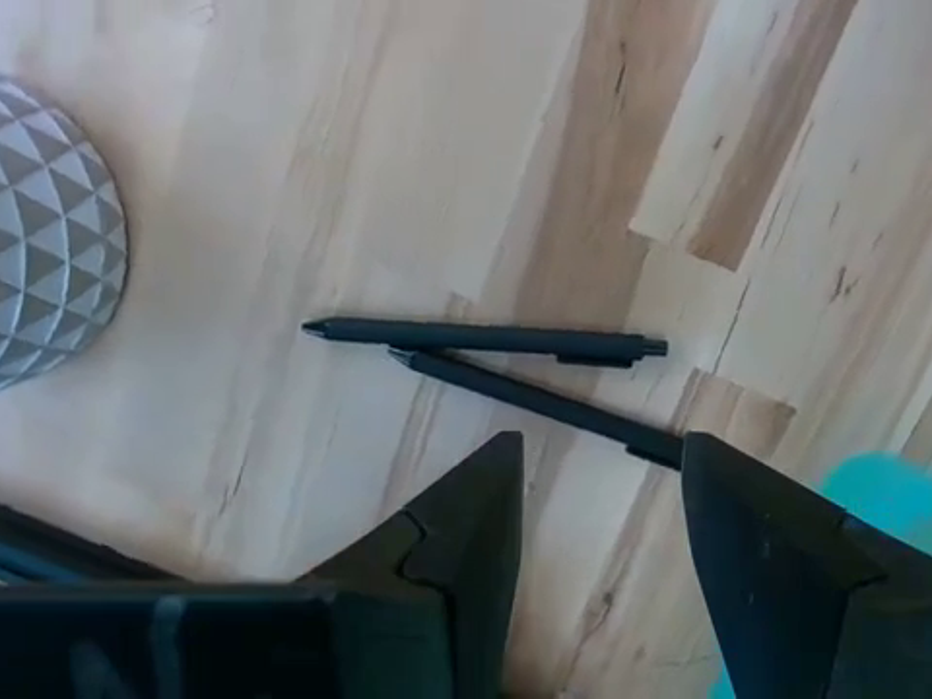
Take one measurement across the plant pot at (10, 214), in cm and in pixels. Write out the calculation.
Real size ≈ 10.9 cm
Edges: (30, 90), (30, 377)
Size in the image = 377 - 90 = 287 px
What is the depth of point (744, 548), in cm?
8.0
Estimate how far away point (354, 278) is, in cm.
25.4
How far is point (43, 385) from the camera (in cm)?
27.8
